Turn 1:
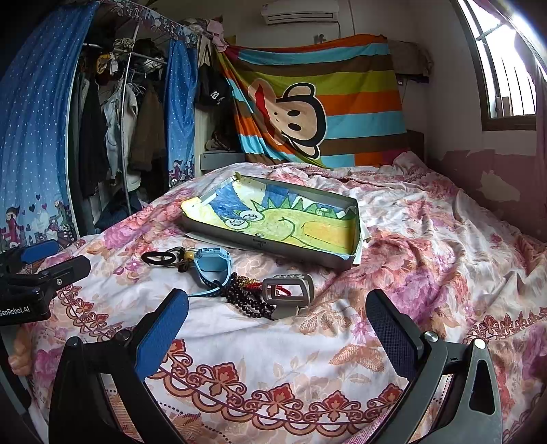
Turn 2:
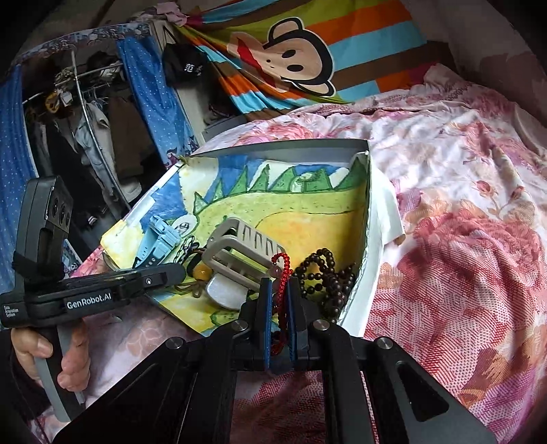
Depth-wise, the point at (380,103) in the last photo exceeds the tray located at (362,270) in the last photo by 0.73 m.
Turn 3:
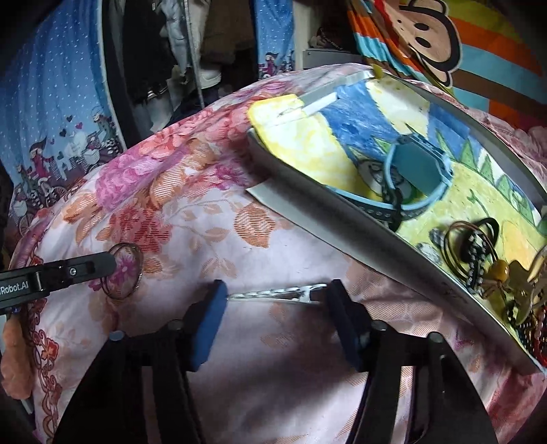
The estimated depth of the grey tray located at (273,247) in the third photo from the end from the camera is 0.36 m.
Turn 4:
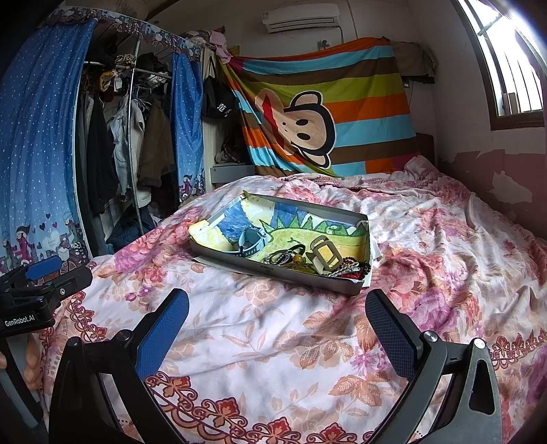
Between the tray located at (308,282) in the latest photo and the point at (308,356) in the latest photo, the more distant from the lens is the tray located at (308,282) in the latest photo.
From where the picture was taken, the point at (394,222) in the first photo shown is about 0.54 m away.
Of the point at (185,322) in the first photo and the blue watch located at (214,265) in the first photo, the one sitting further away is the blue watch located at (214,265) in the first photo.
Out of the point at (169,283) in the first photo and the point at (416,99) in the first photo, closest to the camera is the point at (169,283) in the first photo.
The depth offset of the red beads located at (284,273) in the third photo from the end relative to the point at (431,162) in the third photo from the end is -0.13 m.
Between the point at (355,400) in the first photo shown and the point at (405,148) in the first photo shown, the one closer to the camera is the point at (355,400) in the first photo shown.
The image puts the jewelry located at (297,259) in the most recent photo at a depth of 0.38 m.
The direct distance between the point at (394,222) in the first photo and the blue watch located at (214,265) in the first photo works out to 0.50 m.
